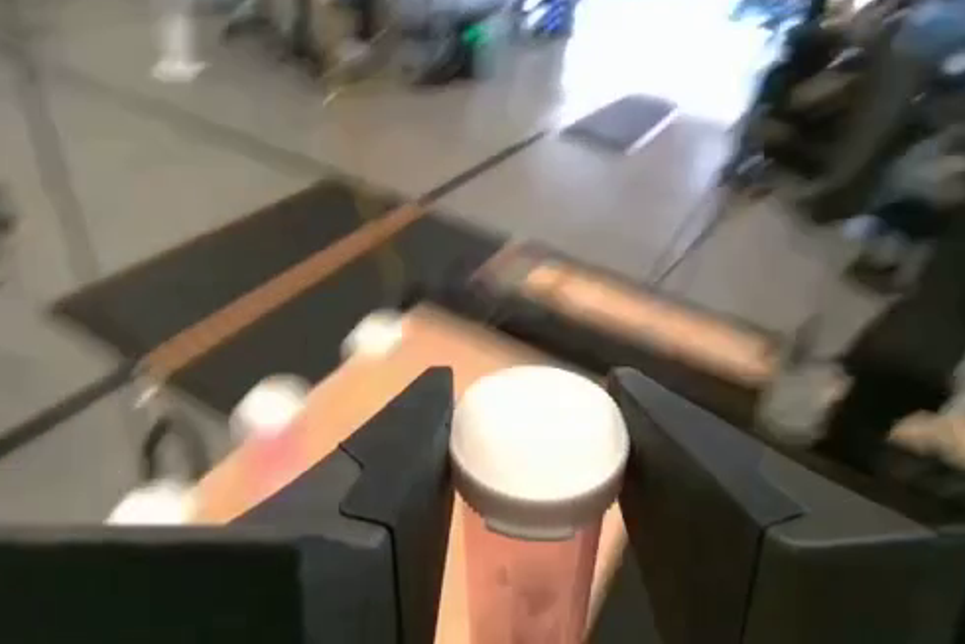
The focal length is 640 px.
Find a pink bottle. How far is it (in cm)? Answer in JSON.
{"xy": [540, 444], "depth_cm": 8.6}
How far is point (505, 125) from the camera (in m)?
3.88
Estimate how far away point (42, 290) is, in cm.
201.2
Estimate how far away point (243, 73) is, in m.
4.08
